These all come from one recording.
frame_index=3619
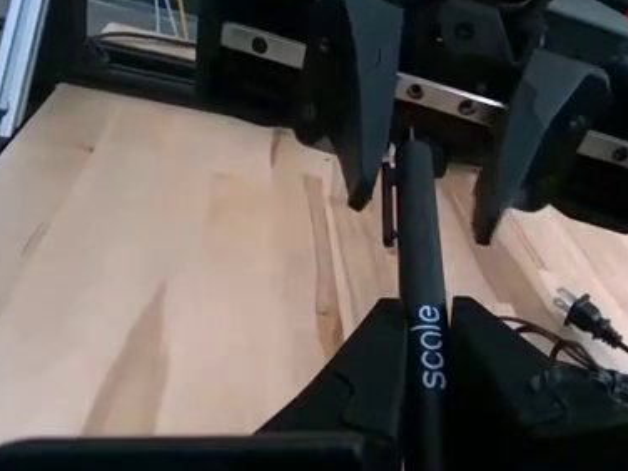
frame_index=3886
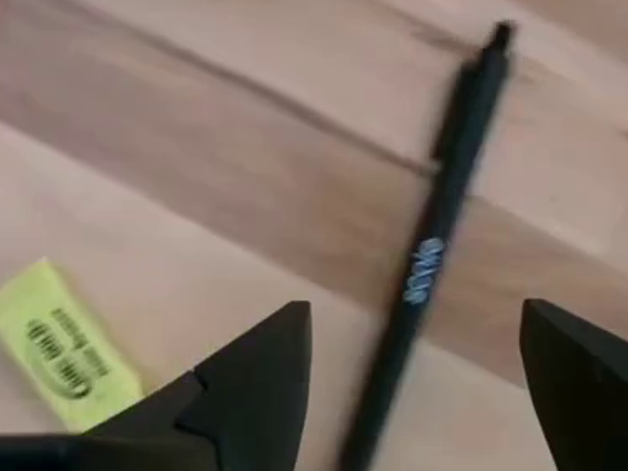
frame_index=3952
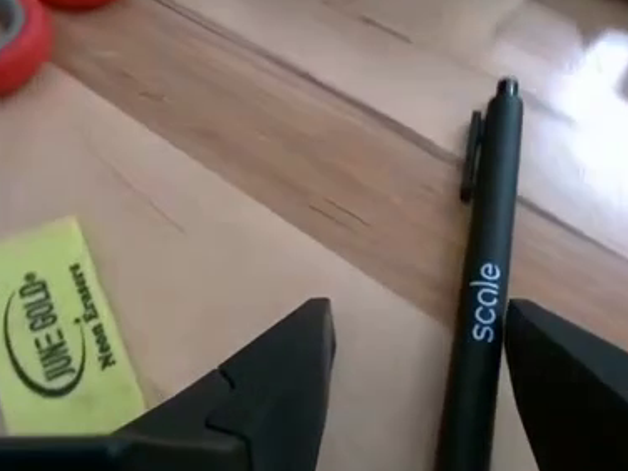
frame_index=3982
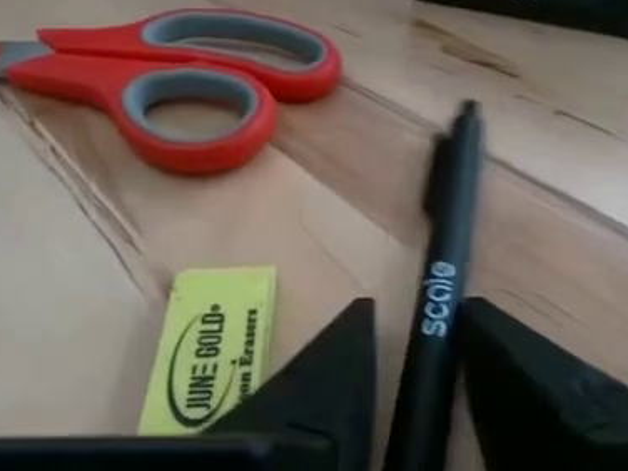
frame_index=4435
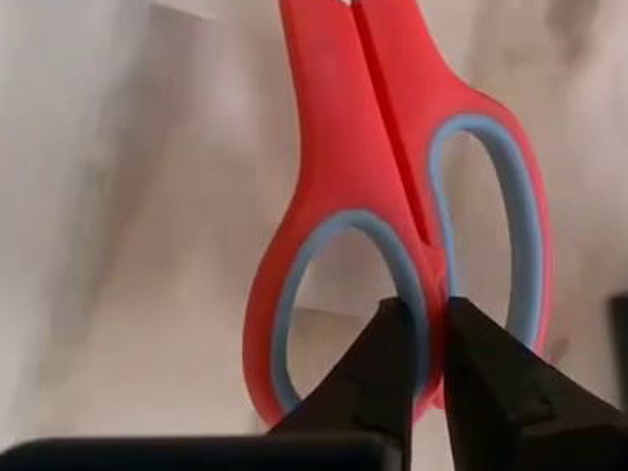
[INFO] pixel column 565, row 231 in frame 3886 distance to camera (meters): 0.15
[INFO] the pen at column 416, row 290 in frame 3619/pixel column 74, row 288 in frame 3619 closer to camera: pen at column 416, row 290 in frame 3619
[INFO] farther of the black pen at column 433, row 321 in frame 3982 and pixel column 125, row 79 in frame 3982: pixel column 125, row 79 in frame 3982
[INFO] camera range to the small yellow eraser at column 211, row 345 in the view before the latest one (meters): 0.09
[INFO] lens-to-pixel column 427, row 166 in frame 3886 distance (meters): 0.16
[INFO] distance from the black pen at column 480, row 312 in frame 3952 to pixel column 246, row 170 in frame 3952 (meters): 0.06
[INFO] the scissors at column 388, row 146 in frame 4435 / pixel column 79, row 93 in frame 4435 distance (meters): 0.07
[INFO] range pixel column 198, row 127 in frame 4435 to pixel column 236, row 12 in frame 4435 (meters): 0.03
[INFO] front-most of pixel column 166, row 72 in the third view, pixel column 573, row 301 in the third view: pixel column 573, row 301 in the third view
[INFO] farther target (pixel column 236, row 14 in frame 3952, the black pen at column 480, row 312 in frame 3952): pixel column 236, row 14 in frame 3952
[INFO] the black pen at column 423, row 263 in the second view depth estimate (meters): 0.15
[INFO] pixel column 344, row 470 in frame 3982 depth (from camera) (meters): 0.06
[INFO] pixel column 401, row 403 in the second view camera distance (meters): 0.16
